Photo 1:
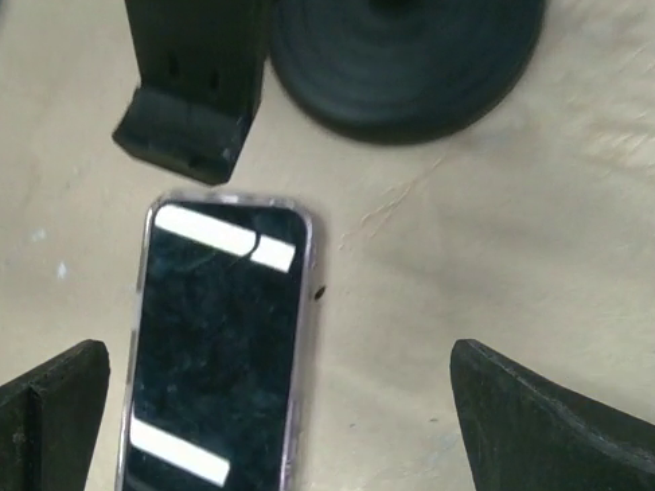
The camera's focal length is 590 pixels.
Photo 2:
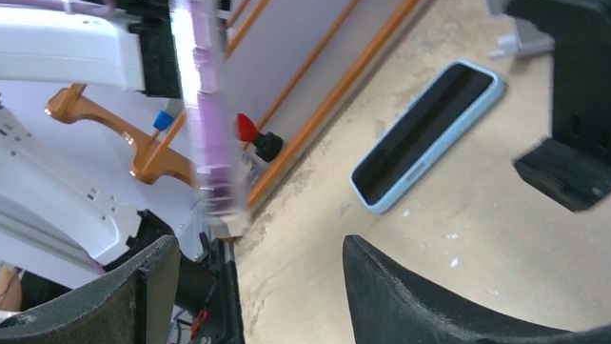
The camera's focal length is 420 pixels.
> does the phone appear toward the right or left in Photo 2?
Right
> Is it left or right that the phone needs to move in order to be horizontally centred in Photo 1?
Right
